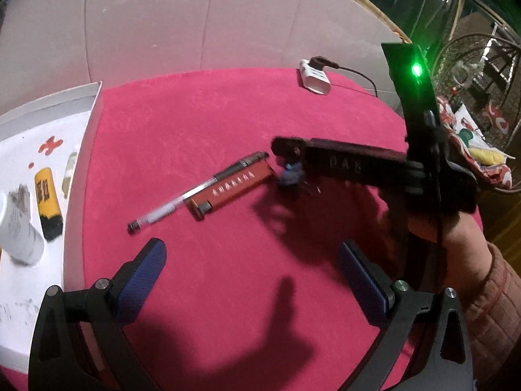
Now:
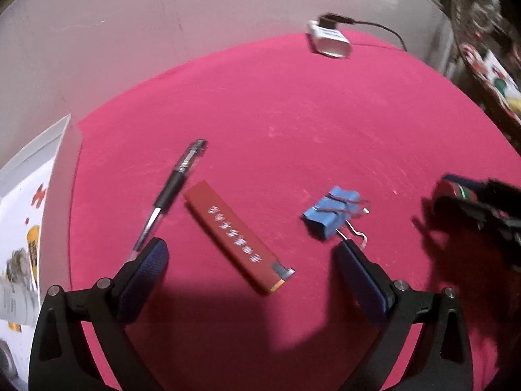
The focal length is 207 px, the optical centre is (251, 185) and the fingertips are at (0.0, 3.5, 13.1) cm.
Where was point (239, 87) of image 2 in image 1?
[243, 101]
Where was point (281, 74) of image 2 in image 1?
[273, 99]
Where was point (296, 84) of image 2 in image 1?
[283, 108]
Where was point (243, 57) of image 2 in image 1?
[246, 78]
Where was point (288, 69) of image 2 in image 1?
[279, 96]
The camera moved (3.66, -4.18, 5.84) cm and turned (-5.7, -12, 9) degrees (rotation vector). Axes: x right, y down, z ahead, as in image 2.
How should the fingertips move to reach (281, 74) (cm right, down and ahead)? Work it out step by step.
Match in image 1: (273, 99)
Lens distortion: too large to triangulate
Depth by eye: about 21.4 cm
Right of the camera: about 3.5 cm
Down from the camera: about -12.9 cm
Offset = (right, down, depth) - fingertips = (3.5, -12.9, 21.4) - (0.0, 3.5, 13.1) = (3.5, -16.4, 8.3) cm
Would the fingertips close on that exact spot? no
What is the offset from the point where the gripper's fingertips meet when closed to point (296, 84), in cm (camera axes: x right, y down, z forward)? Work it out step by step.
Match in image 1: (283, 108)
Lens distortion: too large to triangulate
Depth by eye: about 20.1 cm
Right of the camera: about 4.9 cm
Down from the camera: about -11.0 cm
Offset = (right, down, depth) - fingertips = (4.9, -11.0, 20.1) - (0.0, 3.5, 13.1) = (4.9, -14.5, 7.0) cm
Would the fingertips close on that exact spot? no
